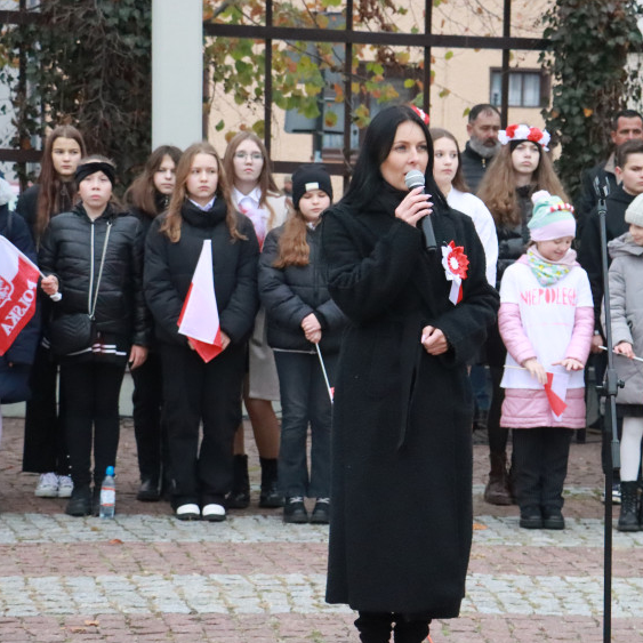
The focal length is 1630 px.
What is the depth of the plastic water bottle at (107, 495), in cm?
902.3
